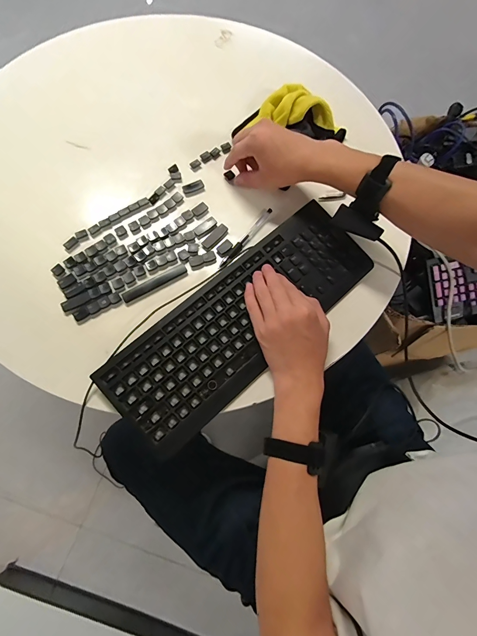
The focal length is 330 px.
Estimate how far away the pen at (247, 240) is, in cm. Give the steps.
Edges: (271, 209), (220, 269)
Actual size parallel to the image plane: about 12.3 cm
Apparent size = sqrt((271 - 220)^2 + (269 - 209)^2) = 79 px
Distance from the camera = focal length * actual size / apparent size = 330 * 12.3 / 79 = 51.4 cm
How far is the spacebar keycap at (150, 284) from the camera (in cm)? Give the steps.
Edges: (122, 300), (186, 268)
Actual size parallel to the image plane: about 10.5 cm
Apparent size = sqrt((186 - 122)^2 + (300 - 268)^2) = 72 px
Distance from the camera = focal length * actual size / apparent size = 330 * 10.5 / 72 = 48.1 cm
